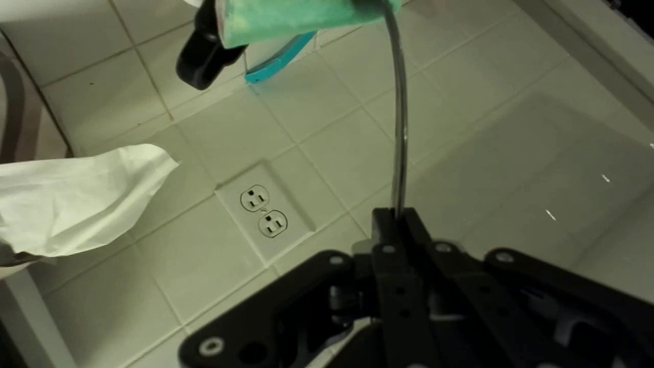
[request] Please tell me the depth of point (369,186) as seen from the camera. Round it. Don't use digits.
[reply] forty-eight centimetres
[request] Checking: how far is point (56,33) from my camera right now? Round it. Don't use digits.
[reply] thirty centimetres
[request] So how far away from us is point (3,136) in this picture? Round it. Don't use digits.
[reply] twenty-three centimetres
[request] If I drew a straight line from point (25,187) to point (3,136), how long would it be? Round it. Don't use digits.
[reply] four centimetres
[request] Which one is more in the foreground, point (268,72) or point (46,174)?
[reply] point (46,174)
